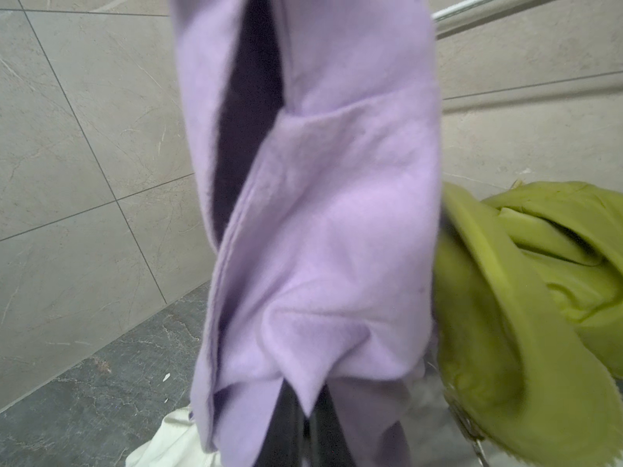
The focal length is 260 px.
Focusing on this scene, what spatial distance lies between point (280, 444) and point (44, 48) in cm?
55.7

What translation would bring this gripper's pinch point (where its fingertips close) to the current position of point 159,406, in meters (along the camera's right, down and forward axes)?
(-0.170, 0.134, 0.199)

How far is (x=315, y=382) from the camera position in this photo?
70mm

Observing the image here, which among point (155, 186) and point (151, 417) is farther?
point (155, 186)

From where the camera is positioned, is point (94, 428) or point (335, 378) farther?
point (94, 428)

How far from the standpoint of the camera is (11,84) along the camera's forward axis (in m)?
0.341

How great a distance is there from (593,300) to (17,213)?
63.3 cm

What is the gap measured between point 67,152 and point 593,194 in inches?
24.30

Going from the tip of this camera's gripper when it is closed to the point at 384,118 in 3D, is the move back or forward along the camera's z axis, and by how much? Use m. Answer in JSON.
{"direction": "back", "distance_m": 0.036}

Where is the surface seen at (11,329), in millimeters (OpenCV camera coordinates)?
(-450, 134, 379)

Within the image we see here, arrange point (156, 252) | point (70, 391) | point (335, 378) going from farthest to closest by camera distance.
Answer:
point (156, 252), point (70, 391), point (335, 378)

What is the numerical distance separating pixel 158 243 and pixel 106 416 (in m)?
0.286

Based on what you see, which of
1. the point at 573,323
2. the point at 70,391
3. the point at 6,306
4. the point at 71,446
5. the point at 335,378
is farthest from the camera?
the point at 6,306

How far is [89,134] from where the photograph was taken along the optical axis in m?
0.408

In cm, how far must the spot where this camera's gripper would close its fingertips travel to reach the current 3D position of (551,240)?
18.8

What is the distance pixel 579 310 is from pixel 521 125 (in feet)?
0.670

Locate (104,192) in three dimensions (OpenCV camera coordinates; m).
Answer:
(-0.351, -0.066, 0.434)

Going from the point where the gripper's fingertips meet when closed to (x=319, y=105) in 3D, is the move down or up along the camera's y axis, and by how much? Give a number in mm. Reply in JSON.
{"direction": "up", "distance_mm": 76}

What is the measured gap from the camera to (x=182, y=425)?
242 millimetres

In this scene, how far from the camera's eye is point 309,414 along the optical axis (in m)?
0.068

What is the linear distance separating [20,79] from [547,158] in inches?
26.15

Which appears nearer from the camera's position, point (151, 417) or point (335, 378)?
point (335, 378)

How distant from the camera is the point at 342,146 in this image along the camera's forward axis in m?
0.060

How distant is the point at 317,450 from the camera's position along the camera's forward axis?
2.39 inches

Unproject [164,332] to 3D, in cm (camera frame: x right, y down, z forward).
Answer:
(-22.9, 14.3, 40.0)

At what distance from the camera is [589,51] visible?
238 millimetres

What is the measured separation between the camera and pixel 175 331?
1.299 feet
